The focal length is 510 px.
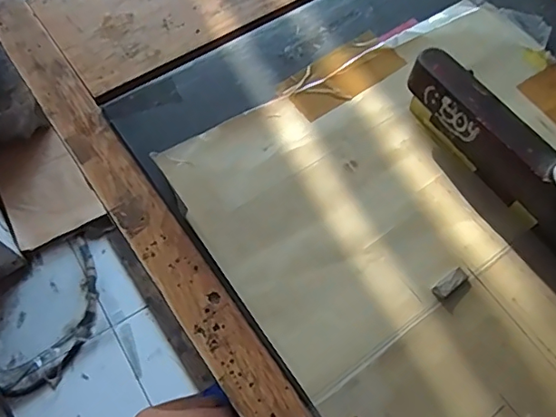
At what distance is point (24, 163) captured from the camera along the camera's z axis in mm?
1338

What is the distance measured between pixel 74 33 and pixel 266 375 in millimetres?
314

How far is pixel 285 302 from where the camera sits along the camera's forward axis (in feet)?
1.07

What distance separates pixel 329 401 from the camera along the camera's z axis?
0.987 feet

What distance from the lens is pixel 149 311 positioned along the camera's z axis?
3.921 feet

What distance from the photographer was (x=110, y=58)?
41.4 centimetres

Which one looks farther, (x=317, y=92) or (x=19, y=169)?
(x=19, y=169)

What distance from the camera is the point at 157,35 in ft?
1.40

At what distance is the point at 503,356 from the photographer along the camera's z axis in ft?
1.02

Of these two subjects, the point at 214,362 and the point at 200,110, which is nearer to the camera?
the point at 214,362

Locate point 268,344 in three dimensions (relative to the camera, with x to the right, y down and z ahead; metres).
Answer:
(-0.006, 0.085, 0.319)

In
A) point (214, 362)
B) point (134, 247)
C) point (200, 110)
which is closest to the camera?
point (214, 362)

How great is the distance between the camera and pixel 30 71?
406 mm

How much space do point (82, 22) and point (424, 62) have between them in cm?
28.1

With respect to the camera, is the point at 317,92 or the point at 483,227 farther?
the point at 317,92

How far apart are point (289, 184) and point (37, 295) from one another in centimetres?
104.4

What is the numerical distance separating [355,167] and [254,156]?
0.07 meters

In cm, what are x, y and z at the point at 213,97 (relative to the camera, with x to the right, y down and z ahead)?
(-4.9, -8.5, 39.2)

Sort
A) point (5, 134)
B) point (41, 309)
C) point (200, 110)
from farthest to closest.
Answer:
point (5, 134)
point (41, 309)
point (200, 110)

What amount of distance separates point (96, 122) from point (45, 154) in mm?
1062

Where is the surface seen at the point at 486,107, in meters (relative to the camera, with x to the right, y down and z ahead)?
(0.135, -0.065, 0.322)

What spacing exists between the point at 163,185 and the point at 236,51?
5.28 inches

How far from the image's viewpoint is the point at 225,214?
34.8 cm
